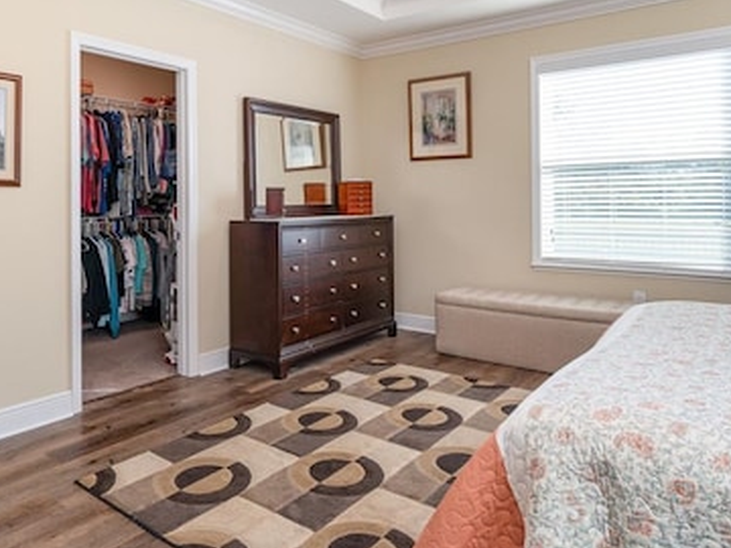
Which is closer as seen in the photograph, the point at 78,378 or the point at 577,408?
the point at 577,408

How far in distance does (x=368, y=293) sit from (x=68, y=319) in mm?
2299

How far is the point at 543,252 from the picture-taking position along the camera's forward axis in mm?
4506

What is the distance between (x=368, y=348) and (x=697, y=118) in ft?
9.12

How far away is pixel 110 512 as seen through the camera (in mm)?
2143

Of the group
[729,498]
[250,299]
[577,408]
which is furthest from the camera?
[250,299]

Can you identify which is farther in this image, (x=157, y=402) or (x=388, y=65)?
(x=388, y=65)

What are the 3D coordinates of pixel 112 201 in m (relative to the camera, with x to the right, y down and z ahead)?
(-2.16, -0.62, 4.62)

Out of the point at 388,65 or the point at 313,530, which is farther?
the point at 388,65

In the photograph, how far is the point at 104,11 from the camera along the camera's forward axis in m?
3.06

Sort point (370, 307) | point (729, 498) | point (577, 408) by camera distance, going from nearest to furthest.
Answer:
point (729, 498) < point (577, 408) < point (370, 307)

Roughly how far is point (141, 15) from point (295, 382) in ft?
8.16

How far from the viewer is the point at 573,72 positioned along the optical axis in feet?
14.0

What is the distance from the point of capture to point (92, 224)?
15.9 feet

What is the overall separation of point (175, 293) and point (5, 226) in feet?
4.69

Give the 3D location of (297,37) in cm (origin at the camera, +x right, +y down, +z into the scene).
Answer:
(-56, -193, 446)

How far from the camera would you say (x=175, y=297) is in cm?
404

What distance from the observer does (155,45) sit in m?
3.34

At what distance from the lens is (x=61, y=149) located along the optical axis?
115 inches

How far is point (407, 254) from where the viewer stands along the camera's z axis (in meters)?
5.15

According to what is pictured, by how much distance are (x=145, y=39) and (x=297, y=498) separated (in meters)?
2.74

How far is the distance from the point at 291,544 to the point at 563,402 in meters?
1.09

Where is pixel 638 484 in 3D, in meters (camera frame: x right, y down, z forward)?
(0.54, 0.42, 1.24)
